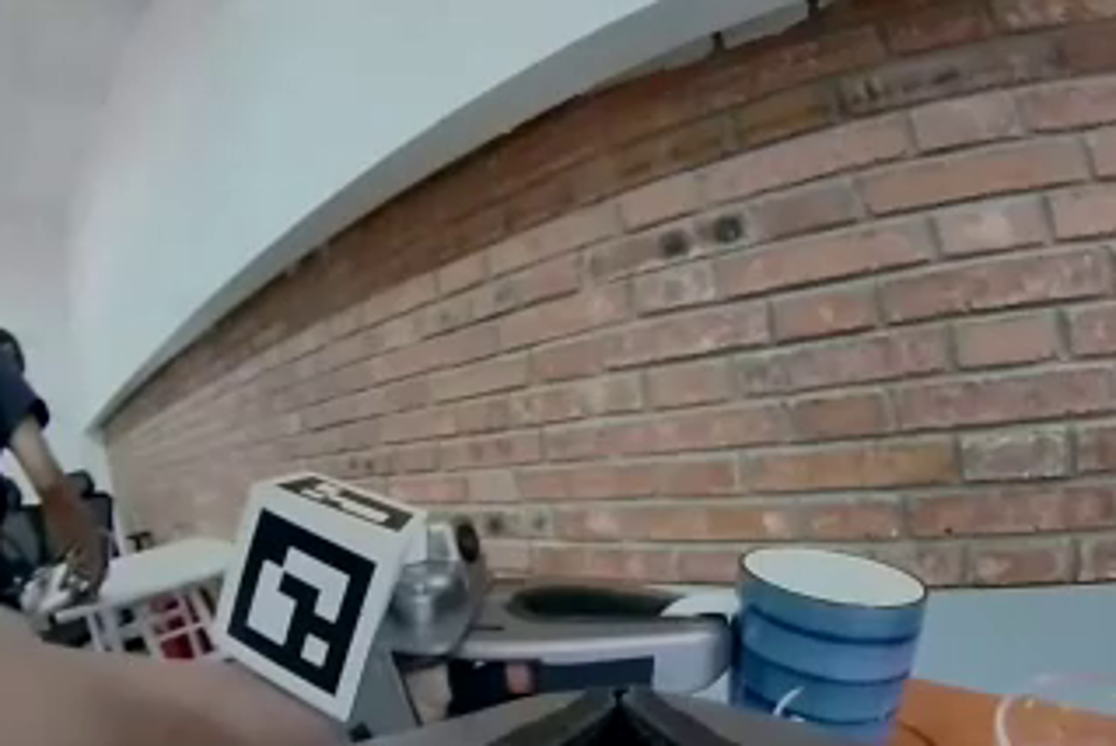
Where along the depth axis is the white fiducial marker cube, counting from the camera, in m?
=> 0.161 meters
